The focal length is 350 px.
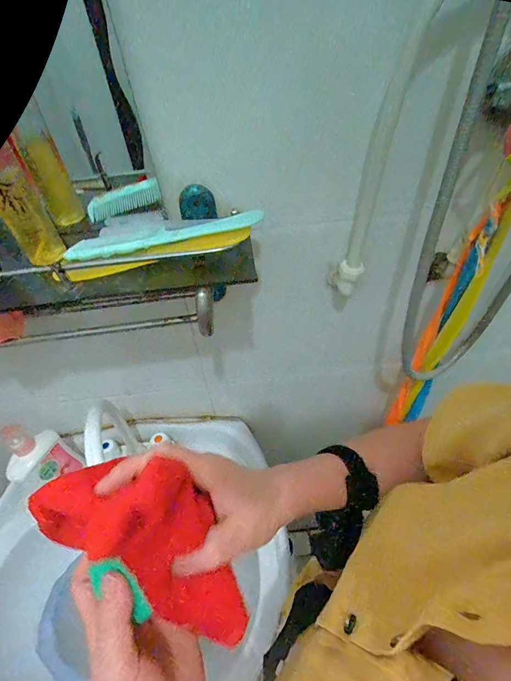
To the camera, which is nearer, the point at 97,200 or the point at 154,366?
the point at 97,200

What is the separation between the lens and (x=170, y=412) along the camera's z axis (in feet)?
2.278

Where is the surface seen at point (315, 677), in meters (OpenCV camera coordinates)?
(0.040, 0.224, 0.232)

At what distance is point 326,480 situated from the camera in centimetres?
31.8

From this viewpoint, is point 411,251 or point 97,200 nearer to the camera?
point 97,200

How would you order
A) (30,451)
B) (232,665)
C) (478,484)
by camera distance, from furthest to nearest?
(30,451), (232,665), (478,484)

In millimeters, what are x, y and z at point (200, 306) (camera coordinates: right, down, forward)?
(-55, -34, 349)

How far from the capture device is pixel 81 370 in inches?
23.90

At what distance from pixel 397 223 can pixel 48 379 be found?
0.612 m

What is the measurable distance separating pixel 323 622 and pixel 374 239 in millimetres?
438

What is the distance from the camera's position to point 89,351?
583mm

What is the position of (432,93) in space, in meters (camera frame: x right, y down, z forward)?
(0.130, -0.182, 0.258)

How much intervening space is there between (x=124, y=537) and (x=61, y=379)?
1.610 feet

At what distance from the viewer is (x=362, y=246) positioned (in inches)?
19.89

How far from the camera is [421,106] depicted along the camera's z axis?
281 millimetres

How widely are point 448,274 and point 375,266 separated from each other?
0.332 feet

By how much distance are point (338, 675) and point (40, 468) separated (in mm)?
559

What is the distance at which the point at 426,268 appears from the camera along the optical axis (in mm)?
520

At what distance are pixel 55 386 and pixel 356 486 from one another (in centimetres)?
54.3

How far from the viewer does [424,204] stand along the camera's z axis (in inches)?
16.98

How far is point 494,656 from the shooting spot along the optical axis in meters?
0.156

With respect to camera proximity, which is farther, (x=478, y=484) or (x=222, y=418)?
(x=222, y=418)

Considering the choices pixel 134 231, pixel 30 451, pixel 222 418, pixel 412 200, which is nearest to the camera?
pixel 134 231
